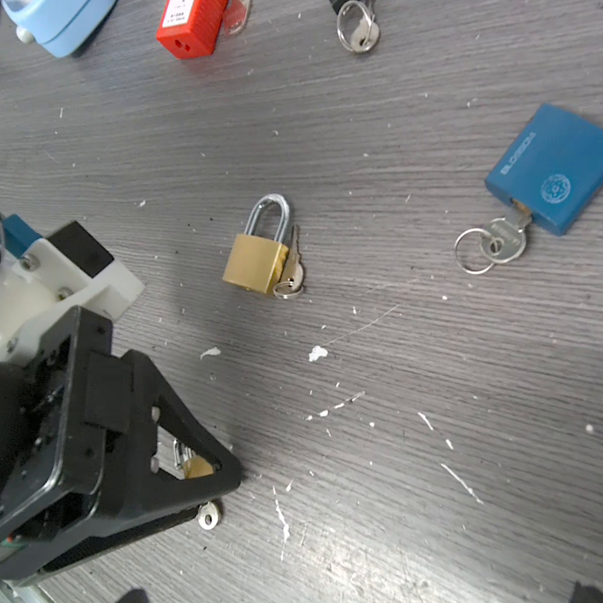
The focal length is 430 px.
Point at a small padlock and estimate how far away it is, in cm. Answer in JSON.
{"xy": [561, 159], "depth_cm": 16.1}
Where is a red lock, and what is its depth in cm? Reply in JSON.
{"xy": [199, 24], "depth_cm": 28.6}
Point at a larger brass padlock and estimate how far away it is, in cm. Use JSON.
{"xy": [255, 262], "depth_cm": 23.5}
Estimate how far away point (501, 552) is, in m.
0.16
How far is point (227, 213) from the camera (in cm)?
26.6
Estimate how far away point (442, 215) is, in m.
0.20
